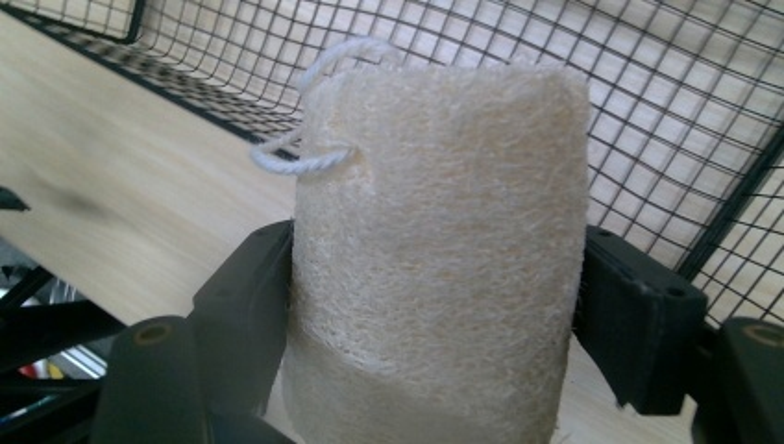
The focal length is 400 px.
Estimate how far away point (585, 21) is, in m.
0.192
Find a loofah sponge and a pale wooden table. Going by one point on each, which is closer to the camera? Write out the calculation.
Loofah sponge: at (439, 259), depth ~ 6.6 cm
Pale wooden table: at (113, 195), depth ~ 30.6 cm
Depths: 6.6 < 30.6
Answer: loofah sponge
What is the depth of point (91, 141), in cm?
30.5
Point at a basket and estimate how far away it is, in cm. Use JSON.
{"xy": [668, 111], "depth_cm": 18.7}
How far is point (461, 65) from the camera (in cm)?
21.8
